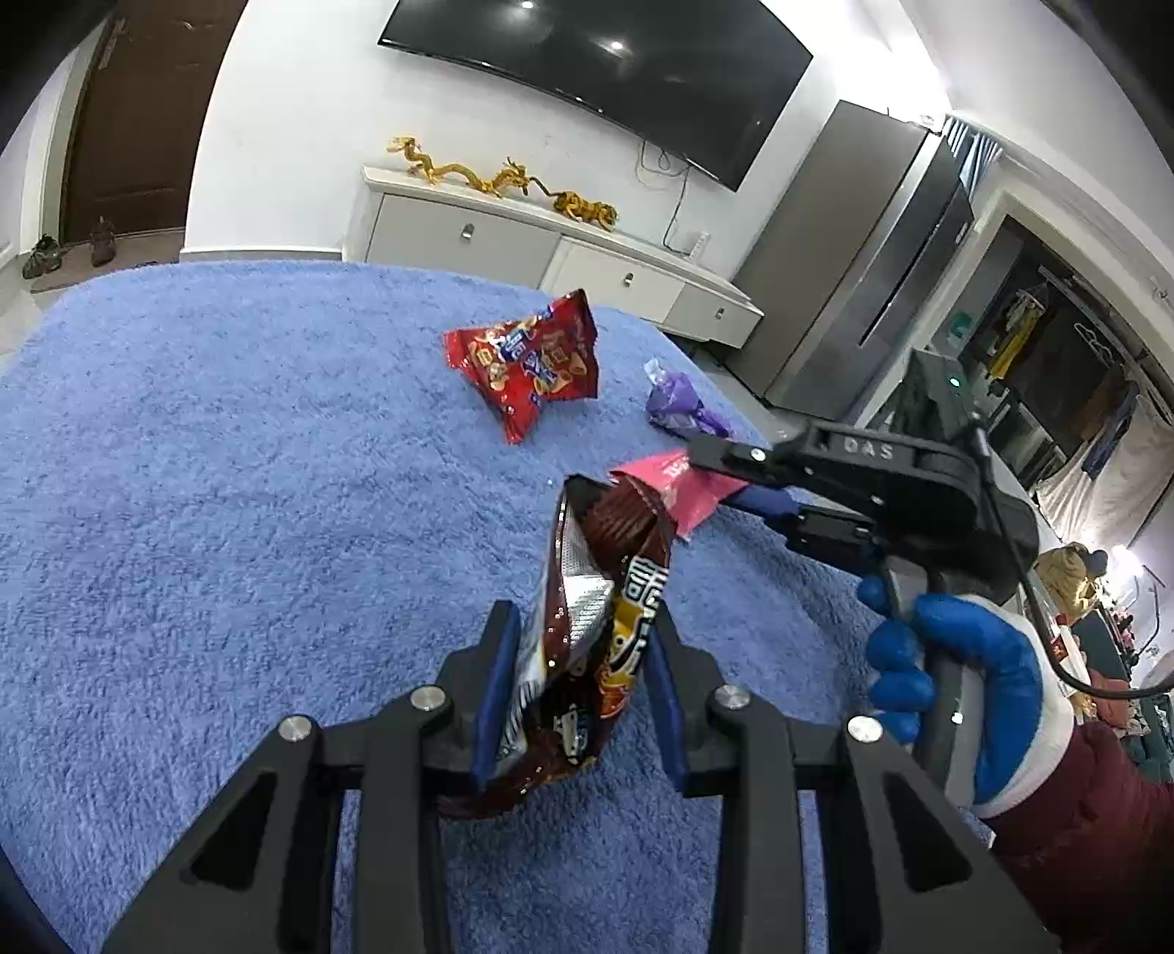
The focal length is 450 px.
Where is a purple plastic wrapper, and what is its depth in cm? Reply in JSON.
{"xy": [674, 405], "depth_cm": 28.8}
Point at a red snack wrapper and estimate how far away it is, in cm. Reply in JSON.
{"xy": [536, 359], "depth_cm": 24.2}
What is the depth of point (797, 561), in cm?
26.9
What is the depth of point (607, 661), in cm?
10.1
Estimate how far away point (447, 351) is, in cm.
26.2
